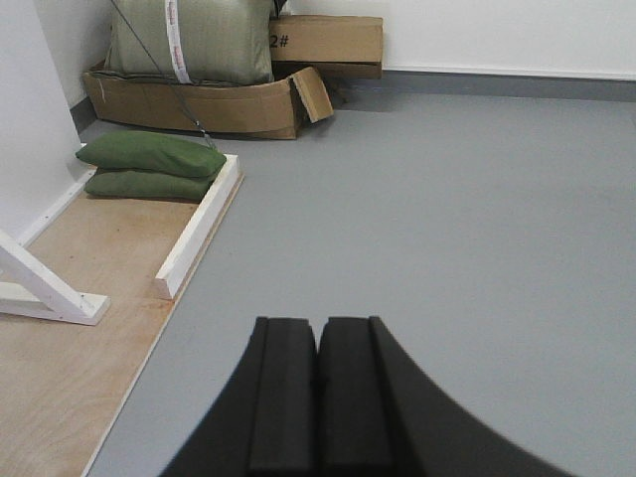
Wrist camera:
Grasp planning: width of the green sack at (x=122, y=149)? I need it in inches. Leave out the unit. 5.2
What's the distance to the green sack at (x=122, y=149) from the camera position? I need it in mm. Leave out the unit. 1649
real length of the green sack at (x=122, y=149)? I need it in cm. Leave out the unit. 46.8
